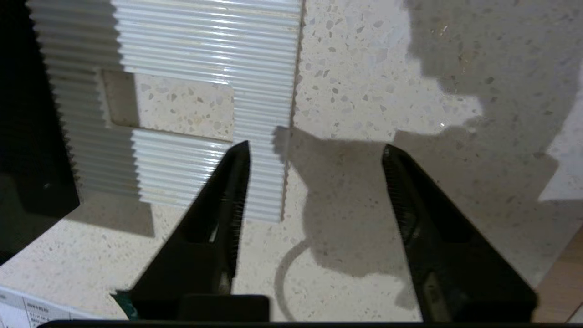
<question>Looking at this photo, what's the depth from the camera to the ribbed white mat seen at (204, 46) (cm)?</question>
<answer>roughly 13.6 centimetres</answer>
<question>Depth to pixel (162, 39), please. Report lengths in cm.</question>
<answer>roughly 13.7 centimetres</answer>
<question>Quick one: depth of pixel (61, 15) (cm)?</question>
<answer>roughly 13.7 centimetres</answer>
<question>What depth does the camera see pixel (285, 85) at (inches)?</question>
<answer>roughly 5.4 inches</answer>
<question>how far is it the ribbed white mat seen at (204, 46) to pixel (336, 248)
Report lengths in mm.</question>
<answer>roughly 131 millimetres</answer>
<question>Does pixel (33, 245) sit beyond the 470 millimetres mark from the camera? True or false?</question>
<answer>false</answer>
